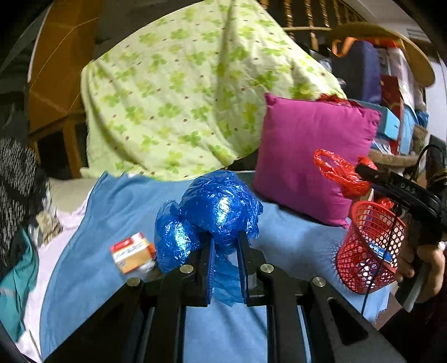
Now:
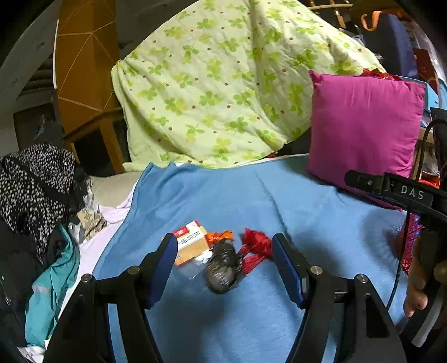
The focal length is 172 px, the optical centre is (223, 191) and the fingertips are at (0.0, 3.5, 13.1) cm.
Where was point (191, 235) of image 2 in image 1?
[135, 245]
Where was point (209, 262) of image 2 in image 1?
[151, 271]
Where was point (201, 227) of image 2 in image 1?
[144, 239]
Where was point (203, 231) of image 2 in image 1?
[146, 243]
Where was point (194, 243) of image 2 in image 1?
[138, 253]
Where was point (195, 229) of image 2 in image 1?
[139, 241]
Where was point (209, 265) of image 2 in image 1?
[151, 274]
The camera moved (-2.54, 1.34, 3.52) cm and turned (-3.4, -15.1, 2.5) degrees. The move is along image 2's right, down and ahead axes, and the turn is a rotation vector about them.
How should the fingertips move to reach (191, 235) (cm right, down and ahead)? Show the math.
Match in image 1: (135, 245)
Lens distortion: too large to triangulate
Depth by eye ≈ 30.5 cm
Right of the camera = (x − centre x) × depth ÷ focal length = (191 − 223) × 30.5 ÷ 172 = -5.7 cm
Down from the camera = (y − centre y) × depth ÷ focal length = (235 − 191) × 30.5 ÷ 172 = 7.8 cm
From the fingertips = (right, down, depth) − fingertips = (-5.7, 7.8, 30.5) − (0.0, 3.5, 13.1) = (-5.7, 4.3, 17.4) cm
Is that point where the fingertips would close? no
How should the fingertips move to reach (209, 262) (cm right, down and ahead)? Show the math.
Match in image 1: (151, 271)
Lens distortion: too large to triangulate
Depth by eye ≈ 32.1 cm
Right of the camera ≈ -2.8 cm
Down from the camera ≈ 14.0 cm
From the fingertips = (right, down, depth) − fingertips = (-2.8, 14.0, 32.1) − (0.0, 3.5, 13.1) = (-2.8, 10.5, 19.0) cm
Is that point where the fingertips would close? no
